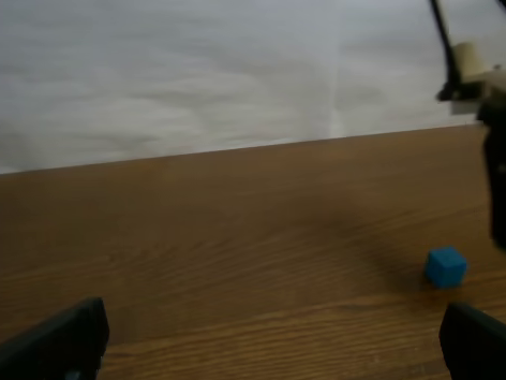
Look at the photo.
Right now, the small blue cube is 28.6 centimetres from the gripper tips.
